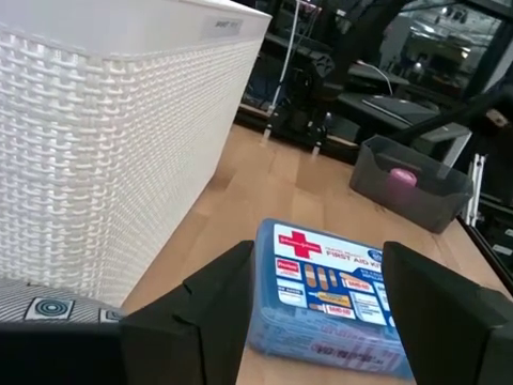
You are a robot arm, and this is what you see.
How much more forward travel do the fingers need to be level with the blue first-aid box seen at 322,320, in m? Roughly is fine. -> 0.12 meters.
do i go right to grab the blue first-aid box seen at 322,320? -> Yes.
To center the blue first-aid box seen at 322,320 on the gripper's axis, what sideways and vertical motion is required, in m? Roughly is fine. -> 0.02 meters to the right; 0.13 meters down.
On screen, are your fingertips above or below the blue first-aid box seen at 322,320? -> Above.
